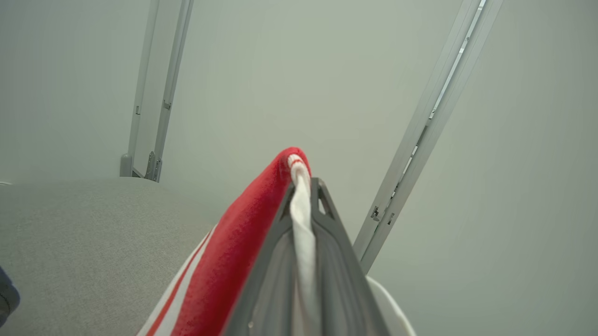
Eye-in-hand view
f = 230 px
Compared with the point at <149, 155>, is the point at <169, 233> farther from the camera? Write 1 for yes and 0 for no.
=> 0
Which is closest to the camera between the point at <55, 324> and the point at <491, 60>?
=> The point at <55, 324> is nearer.
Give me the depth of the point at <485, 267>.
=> Close to 49.0 centimetres.
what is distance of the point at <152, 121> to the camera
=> I'd say 98.2 centimetres.
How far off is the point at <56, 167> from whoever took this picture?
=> It's about 77.2 centimetres away.
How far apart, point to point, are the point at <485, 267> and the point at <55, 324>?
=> Just about 72.6 centimetres.
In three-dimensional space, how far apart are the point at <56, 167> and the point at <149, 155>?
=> About 32.4 centimetres.
